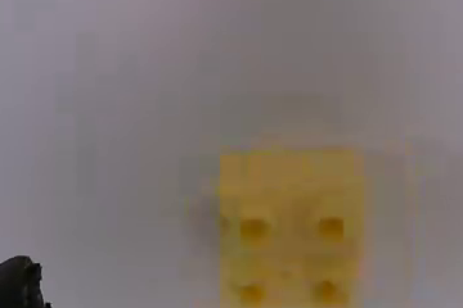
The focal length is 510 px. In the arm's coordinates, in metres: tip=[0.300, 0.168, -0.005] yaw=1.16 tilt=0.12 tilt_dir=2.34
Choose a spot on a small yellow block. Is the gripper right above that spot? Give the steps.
Small yellow block: at (291, 235)
Spot straight below the gripper: (284, 250)
Error right in the picture ≈ 0.002 m
Error up in the picture ≈ 0.004 m
Picture right, in the arm's axes = (cos(yaw), sin(yaw)) = (cos(1.16), sin(1.16)) = (0.399, 0.917)
Picture up, in the arm's axes = (-sin(yaw), cos(yaw)) = (-0.917, 0.399)
Move = error right × picture right + error up × picture up = 0.002 × (0.399, 0.917) + 0.004 × (-0.917, 0.399) = (-0.003, 0.003) m
New position = tip + move = (0.300, 0.168) + (-0.003, 0.003) = (0.297, 0.171) m
Length of the move = √((-0.003)² + 0.003²) = 0.004 m
Lined up (within 0.02 m)? 0.004 < 0.02, so yes
